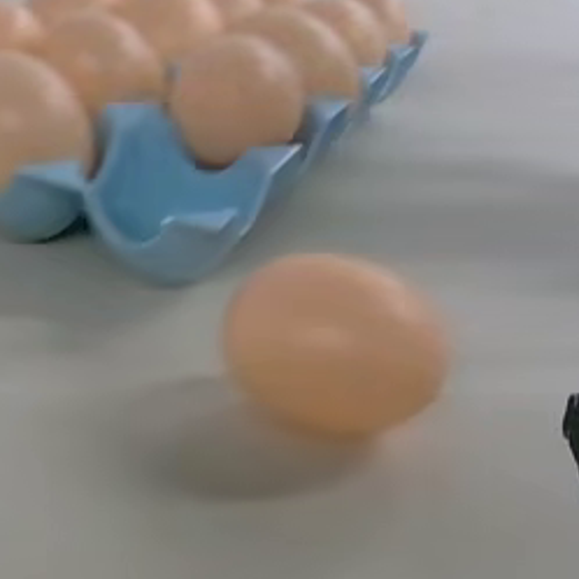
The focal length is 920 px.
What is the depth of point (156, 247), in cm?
23.9
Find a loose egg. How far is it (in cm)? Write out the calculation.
Location: (336, 342)
Opposite edges: (223, 324), (446, 369)
Span in pixels = sqrt((446 - 223)**2 + (369 - 324)**2) = 227 px
Physical span ~ 5.0 cm
Depth = focal length * physical span / span in pixels = 920 * 5.0 / 227 = 20.3 cm
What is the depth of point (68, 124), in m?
0.26
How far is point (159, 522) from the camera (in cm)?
18.2
